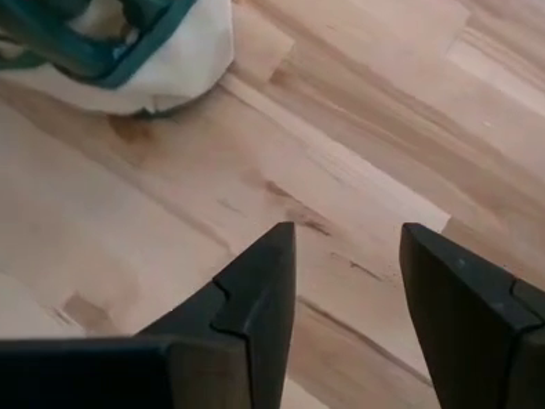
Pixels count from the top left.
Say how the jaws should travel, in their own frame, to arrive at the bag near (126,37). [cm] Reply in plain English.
9.1 cm to the left, 3.9 cm up and 9.9 cm forward, gripper frame.
